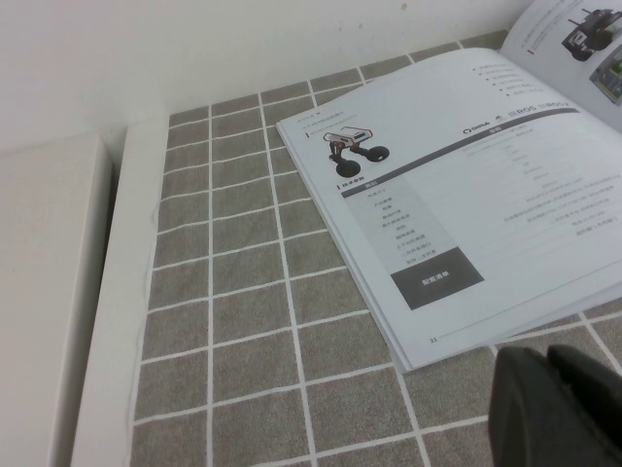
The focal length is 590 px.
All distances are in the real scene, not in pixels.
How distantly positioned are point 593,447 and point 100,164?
21.09 inches

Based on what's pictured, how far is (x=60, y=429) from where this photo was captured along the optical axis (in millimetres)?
328

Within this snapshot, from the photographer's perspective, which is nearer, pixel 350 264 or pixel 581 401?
pixel 581 401

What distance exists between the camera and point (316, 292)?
35.7 cm

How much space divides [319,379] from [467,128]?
23.5 centimetres

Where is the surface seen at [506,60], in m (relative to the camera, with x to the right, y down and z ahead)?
(0.177, -0.160, 0.525)

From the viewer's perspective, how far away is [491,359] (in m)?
0.298

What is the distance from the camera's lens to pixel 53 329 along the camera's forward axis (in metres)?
0.384

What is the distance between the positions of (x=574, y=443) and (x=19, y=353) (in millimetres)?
369

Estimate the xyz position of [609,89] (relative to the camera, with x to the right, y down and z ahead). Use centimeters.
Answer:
(22.1, -11.2, 43.3)

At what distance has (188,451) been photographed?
29.4 cm

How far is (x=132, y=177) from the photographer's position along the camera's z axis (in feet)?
1.656

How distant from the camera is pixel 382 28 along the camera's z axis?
0.561 metres

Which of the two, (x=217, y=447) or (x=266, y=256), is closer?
(x=217, y=447)

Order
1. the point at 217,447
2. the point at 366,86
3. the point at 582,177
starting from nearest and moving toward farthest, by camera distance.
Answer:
the point at 217,447 → the point at 582,177 → the point at 366,86

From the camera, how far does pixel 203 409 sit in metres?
0.311

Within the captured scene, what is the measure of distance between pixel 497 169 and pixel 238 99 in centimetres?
28.3

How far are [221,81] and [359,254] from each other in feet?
0.919

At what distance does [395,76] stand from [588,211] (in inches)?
9.42

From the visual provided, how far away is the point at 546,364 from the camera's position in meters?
0.101

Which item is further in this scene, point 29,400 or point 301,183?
point 301,183

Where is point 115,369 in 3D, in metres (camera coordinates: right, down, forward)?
(-0.112, 0.075, 0.345)

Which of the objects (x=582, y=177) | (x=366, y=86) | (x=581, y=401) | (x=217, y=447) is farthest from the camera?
(x=366, y=86)
